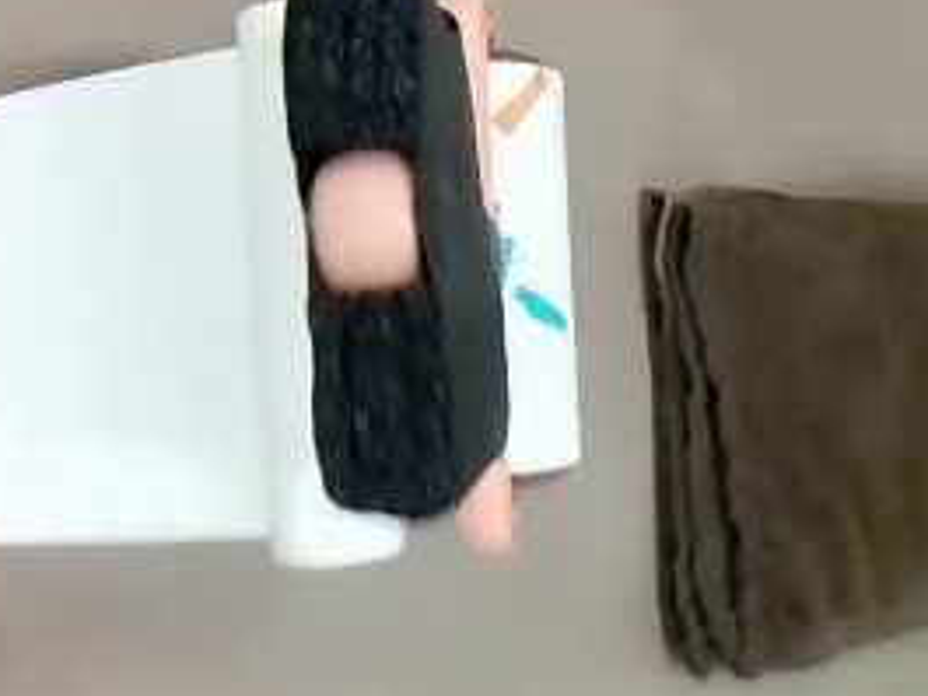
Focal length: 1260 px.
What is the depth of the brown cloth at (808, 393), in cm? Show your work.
Actual size ≈ 16.5 cm
Opposite edges: (798, 199), (822, 660)
Size in the image = √((822 − 798)² + (660 − 199)²) = 462 px
Distance = focal length × actual size / size in the image = 1260 × 16.5 / 462 = 45.0 cm
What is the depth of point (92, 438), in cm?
25.9
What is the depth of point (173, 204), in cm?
24.5
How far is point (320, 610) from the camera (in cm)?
33.3
